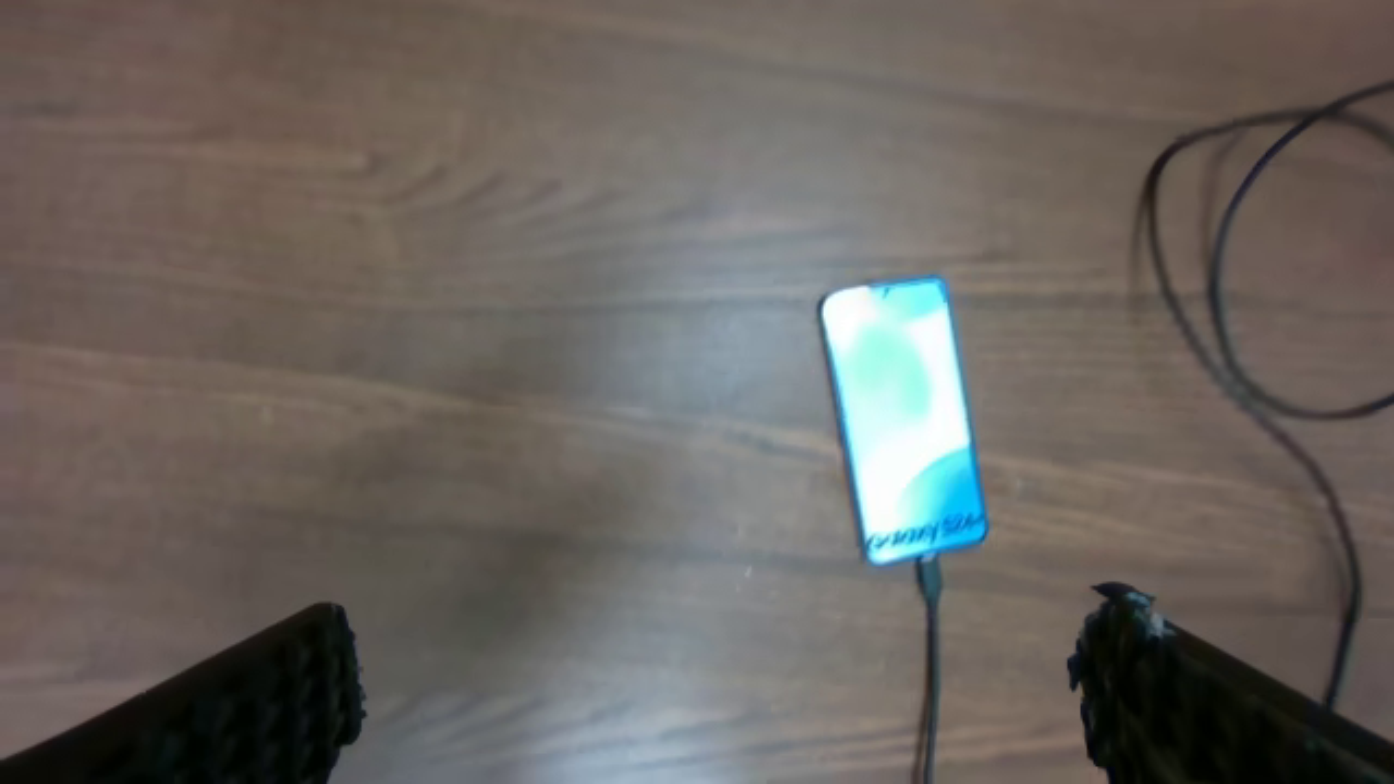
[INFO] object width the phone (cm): 7.6
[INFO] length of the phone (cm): 15.8
